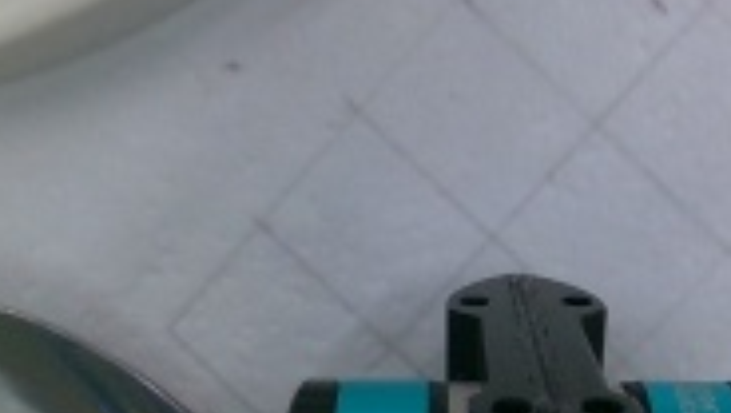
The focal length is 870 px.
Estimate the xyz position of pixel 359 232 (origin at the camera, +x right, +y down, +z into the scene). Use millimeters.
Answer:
(-1, 4, 116)

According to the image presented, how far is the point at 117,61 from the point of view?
0.121 m

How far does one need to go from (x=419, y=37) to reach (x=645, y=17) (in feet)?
0.094

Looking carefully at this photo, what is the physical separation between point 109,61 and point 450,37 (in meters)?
0.046

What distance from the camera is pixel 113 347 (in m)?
0.117

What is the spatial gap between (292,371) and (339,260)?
0.055 ft

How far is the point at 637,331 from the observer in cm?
11.0

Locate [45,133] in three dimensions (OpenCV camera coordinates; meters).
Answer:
(-0.043, -0.010, 0.123)

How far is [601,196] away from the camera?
4.37 inches

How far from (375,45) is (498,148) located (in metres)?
0.021

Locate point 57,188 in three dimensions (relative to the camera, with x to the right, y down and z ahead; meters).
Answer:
(-0.042, -0.002, 0.123)

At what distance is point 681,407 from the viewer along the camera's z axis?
7.2cm

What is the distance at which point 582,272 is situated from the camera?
112 millimetres

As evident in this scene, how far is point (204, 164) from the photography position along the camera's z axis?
11.9 centimetres

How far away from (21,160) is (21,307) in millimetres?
20

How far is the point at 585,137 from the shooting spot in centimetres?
11.1

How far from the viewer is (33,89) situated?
122 mm
